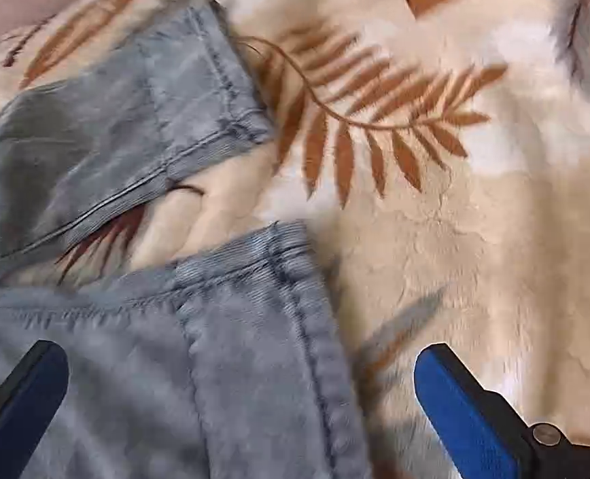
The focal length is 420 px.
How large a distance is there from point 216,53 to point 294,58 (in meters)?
0.050

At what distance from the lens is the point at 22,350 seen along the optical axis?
0.195 meters

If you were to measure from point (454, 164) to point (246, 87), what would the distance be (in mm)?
119

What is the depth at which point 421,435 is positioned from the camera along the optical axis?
13.8 centimetres

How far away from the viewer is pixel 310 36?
25.7 cm

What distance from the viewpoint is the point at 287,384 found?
0.153 meters

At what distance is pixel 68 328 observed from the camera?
0.194 meters

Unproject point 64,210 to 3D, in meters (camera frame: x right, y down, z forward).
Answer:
(-0.142, -0.017, 0.231)

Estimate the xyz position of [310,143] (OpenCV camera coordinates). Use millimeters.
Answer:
(9, -51, 220)

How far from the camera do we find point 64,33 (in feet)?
1.236

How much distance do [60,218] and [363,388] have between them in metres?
0.200

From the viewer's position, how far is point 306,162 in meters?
0.214

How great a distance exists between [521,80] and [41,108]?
0.345m

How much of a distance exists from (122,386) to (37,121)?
0.222m

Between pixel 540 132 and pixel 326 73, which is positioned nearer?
pixel 540 132

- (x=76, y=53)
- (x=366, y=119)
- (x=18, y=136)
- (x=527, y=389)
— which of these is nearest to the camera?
(x=527, y=389)

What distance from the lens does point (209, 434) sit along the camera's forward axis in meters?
0.154

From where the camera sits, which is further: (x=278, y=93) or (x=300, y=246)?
(x=278, y=93)

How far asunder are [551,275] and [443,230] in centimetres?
5.3

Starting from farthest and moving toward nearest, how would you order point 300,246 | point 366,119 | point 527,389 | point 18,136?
1. point 18,136
2. point 366,119
3. point 300,246
4. point 527,389

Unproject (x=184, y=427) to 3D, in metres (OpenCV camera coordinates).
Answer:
(-0.044, 0.079, 0.158)

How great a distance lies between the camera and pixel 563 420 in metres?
0.125

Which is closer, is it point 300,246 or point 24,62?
point 300,246
